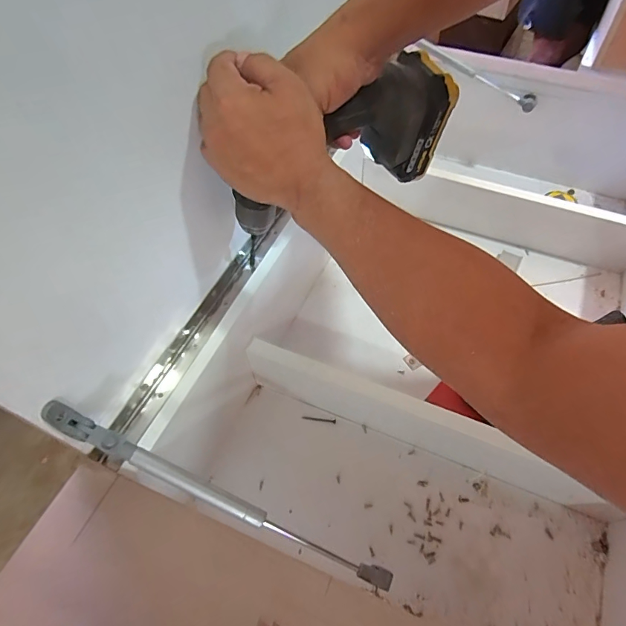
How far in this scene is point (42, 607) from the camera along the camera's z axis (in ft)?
1.054

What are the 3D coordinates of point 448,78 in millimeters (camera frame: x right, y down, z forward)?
(131, -224, 398)

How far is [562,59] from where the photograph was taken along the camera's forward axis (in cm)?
149.2

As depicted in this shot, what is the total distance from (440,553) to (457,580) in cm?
3.1

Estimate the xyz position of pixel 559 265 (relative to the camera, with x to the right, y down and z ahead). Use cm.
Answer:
(43.4, -8.3, 70.4)

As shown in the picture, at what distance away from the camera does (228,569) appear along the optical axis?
0.327 m

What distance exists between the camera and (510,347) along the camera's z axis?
233 mm

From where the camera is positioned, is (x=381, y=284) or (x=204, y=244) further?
(x=204, y=244)

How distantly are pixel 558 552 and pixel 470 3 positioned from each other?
0.565 meters

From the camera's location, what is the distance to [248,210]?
1.453ft

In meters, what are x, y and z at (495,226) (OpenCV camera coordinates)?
(0.335, -0.157, 0.742)

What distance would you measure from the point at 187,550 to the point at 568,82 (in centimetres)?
89.3

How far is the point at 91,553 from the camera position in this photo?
340 millimetres

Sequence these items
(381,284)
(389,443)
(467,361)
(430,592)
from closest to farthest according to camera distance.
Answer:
1. (467,361)
2. (381,284)
3. (430,592)
4. (389,443)

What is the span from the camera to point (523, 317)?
24.8 cm

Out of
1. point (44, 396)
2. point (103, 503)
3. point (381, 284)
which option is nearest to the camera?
point (381, 284)

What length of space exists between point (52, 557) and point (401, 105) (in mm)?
503

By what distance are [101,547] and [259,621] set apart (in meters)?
0.143

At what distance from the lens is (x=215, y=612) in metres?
0.311

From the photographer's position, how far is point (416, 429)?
559 millimetres

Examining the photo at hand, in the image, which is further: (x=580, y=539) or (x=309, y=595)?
(x=580, y=539)

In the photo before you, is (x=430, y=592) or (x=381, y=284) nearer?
(x=381, y=284)

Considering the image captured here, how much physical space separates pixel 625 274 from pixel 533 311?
1.921ft
